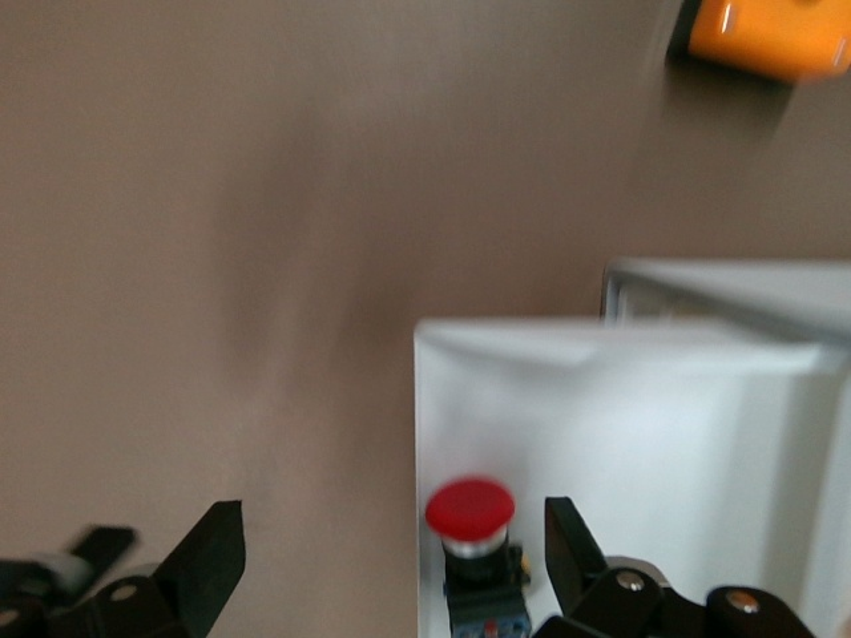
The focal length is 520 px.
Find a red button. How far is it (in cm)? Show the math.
Location: (468, 512)
Edges: (424, 509), (515, 509)
Size in the image = 515 - 424 = 91 px
True size ~ 4.0 cm
Depth = focal length * true size / size in the image = 520 * 4.0 / 91 = 22.9 cm
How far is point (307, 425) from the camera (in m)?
0.40
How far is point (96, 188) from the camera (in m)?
0.35
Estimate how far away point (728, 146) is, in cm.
34.6
